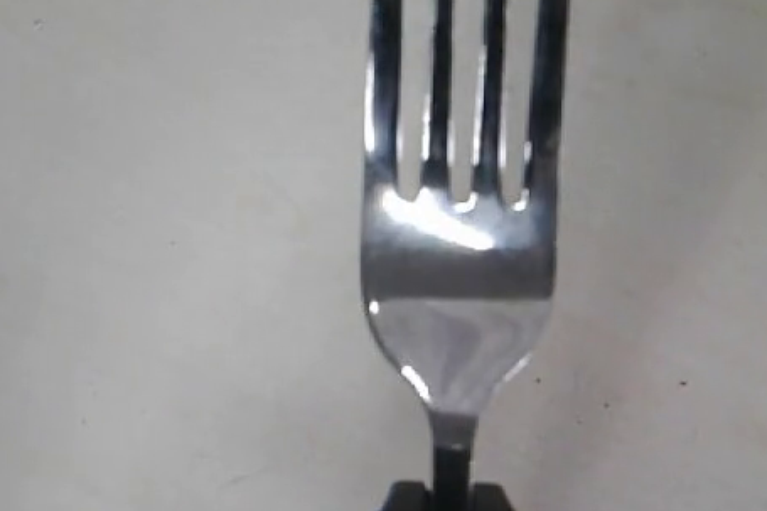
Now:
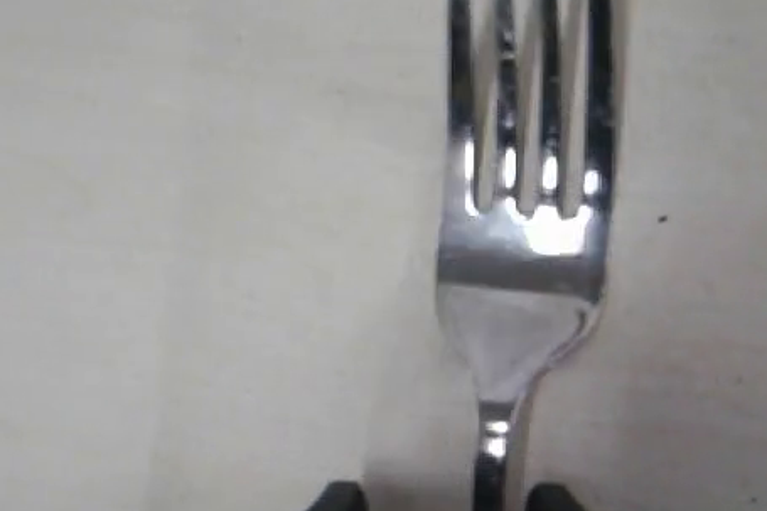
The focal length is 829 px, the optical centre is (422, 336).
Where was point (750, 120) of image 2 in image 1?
[759, 348]
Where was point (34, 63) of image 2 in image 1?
[297, 118]
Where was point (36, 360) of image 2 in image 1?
[228, 334]
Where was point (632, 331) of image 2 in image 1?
[654, 447]
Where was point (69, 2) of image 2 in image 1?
[341, 87]
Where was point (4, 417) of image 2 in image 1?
[187, 367]
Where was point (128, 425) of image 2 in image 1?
[290, 404]
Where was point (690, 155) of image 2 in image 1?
[720, 355]
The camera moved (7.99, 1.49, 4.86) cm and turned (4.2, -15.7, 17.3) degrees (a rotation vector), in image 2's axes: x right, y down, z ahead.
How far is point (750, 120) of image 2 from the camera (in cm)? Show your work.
Match in image 1: (759, 348)
Lens distortion: small
Without the rotation = (759, 348) rotated by (-4.2, 15.7, -17.3) degrees = (1057, 259)
Shift in x = 1057 − 750 = 307 px
Pixels from centre = 1057 − 422 = 635 px
Depth = (focal length × move right − pixels from centre × move ahead) ÷ shift = (829 × 7.99 − 635 × 4.86) ÷ 307 = (6623.71 − 3086.1) ÷ 307 = 3537.61 ÷ 307 = 11.5 cm
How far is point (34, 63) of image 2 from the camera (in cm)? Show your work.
Match in image 1: (297, 118)
Lens distortion: small
Without the rotation = (297, 118) rotated by (-4.2, 15.7, -17.3) degrees = (474, 195)
Shift in x = 474 − 34 = 440 px
Pixels from centre = 474 − 422 = 52 px
Depth = (focal length × move right − pixels from centre × move ahead) ÷ shift = (829 × 7.99 − 52 × 4.86) ÷ 440 = (6623.71 − 252.72) ÷ 440 = 6370.99 ÷ 440 = 14.5 cm
